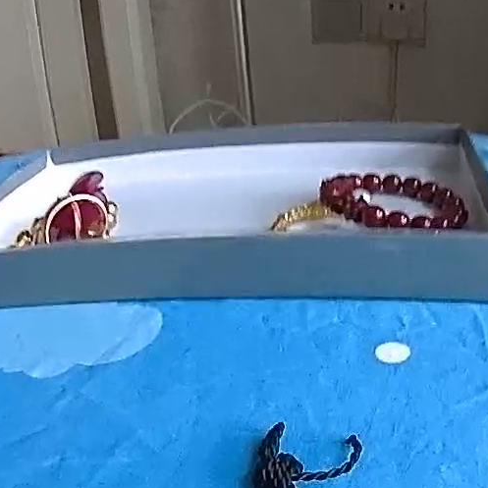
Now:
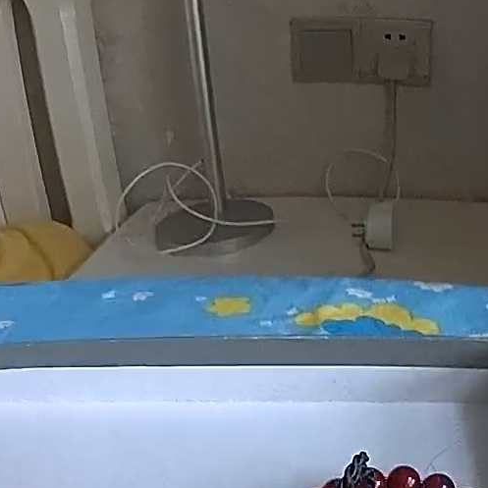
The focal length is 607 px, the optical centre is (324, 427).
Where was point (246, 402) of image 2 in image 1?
[295, 166]
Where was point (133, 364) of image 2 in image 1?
[223, 146]
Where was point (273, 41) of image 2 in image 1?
[297, 10]
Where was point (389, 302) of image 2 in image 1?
hidden
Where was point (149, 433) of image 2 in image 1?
[233, 179]
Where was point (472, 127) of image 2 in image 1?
[460, 79]
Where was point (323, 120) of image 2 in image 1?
[337, 74]
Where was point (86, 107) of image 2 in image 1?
[140, 60]
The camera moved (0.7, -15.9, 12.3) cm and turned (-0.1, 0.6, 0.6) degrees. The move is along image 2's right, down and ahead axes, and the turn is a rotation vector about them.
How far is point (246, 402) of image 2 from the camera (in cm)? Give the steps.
Match in image 1: (295, 166)
Lens distortion: too large to triangulate
Depth ≈ 24.3 cm
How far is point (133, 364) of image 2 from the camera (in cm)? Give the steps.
Match in image 1: (223, 146)
Lens distortion: too large to triangulate
Depth ≈ 24.0 cm
